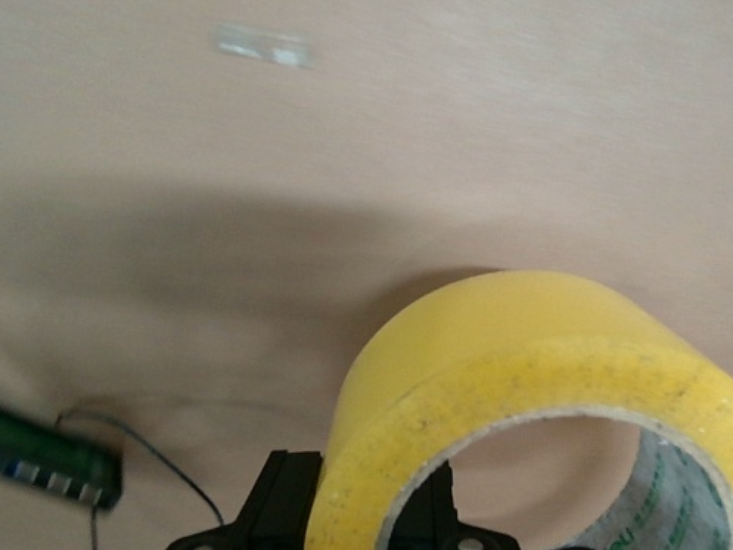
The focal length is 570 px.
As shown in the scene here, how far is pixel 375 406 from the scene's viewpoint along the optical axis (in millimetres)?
116

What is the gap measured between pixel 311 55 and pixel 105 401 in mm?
133

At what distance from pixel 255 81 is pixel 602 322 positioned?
0.120 meters

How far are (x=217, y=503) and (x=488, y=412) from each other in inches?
5.29

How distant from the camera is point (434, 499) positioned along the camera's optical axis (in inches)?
5.34

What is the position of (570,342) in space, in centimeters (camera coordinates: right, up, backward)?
(3.8, -1.3, -10.5)

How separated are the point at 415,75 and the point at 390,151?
0.023 metres

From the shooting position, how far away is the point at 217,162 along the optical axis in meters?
0.178

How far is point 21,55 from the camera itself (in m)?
0.172

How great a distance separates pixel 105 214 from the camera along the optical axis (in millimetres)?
182

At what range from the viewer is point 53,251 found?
7.29 inches

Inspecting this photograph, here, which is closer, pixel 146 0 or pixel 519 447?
pixel 146 0

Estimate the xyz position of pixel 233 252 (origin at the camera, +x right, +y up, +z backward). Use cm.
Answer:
(-4.2, 0.7, -18.4)

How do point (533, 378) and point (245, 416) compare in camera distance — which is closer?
point (533, 378)

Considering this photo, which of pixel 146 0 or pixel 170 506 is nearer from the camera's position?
pixel 146 0

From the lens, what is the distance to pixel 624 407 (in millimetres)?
106

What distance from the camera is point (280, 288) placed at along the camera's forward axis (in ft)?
0.611

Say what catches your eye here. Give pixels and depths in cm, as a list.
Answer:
- roll (547, 410): 10.7 cm
